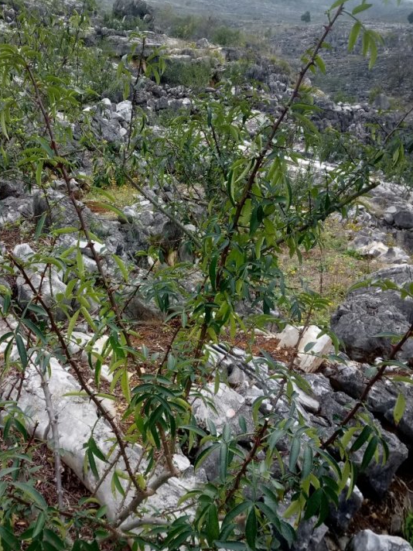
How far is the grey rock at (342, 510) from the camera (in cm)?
312.3
